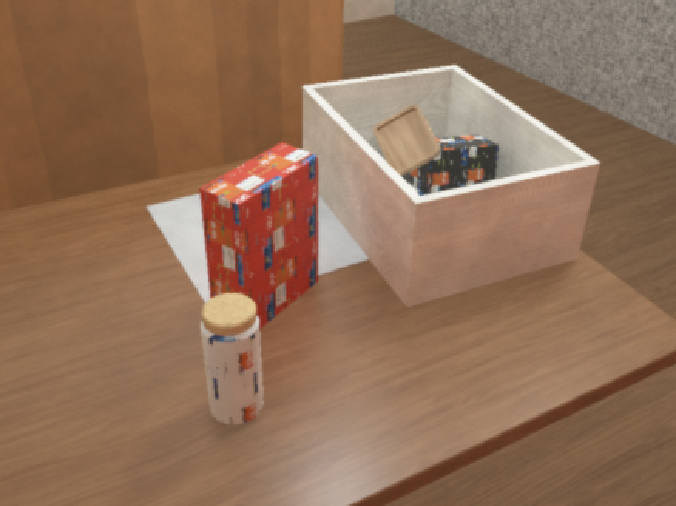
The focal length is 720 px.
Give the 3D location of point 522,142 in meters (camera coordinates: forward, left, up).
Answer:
(1.148, -0.298, 0.178)

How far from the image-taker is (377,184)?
3.308 feet

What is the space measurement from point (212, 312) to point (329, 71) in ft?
3.53

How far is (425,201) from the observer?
0.91 meters

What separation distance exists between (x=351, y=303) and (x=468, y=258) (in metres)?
0.17

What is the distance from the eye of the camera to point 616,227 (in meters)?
2.75

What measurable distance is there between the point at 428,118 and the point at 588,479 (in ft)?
3.47

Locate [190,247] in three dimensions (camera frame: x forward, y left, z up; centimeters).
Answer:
(111.7, 22.2, 0.9)

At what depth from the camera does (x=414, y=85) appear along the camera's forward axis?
1278 mm

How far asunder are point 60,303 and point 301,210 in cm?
35.2

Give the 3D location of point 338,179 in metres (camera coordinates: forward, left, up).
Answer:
(1.144, -0.002, 0.116)

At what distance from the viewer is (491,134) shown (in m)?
1.23

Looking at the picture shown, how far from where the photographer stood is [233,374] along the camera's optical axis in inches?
30.94

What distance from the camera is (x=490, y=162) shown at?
1.18m

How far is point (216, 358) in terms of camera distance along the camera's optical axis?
2.545ft

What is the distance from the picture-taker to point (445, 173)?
1154mm

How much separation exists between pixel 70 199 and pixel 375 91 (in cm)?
54.1
